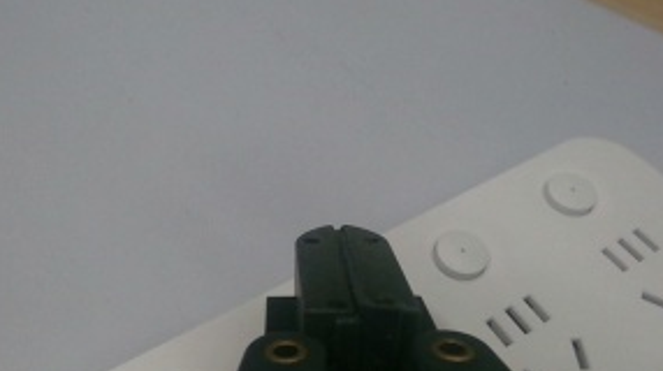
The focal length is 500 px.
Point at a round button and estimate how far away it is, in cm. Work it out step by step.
Position in the image: (462, 256)
Edge pixels: (434, 256), (487, 256)
Apparent span = 487 − 434 = 53 px
Real span ≈ 1.4 cm
Depth = focal length × real span / apparent span = 500 × 1.4 / 53 = 13.2 cm
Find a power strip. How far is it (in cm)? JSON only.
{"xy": [573, 265], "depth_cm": 13.3}
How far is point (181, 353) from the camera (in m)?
0.117
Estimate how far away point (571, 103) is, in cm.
21.0
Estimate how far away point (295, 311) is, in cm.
8.5
